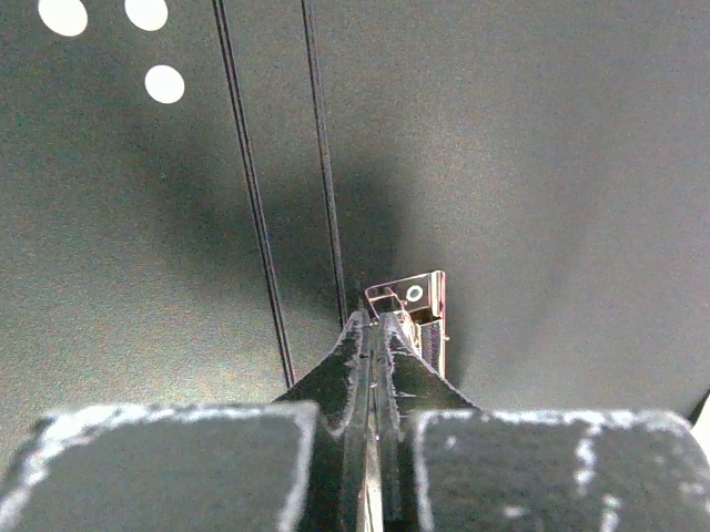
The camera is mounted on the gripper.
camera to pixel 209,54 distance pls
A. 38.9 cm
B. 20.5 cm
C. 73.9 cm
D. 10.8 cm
D

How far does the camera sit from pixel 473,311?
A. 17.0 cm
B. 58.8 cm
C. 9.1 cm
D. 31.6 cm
A

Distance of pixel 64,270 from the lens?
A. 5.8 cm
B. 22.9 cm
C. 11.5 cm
C

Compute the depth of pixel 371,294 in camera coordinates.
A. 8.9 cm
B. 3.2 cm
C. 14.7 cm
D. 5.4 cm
C

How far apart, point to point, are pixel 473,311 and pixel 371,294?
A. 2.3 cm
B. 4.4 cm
B

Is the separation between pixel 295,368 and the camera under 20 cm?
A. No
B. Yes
B

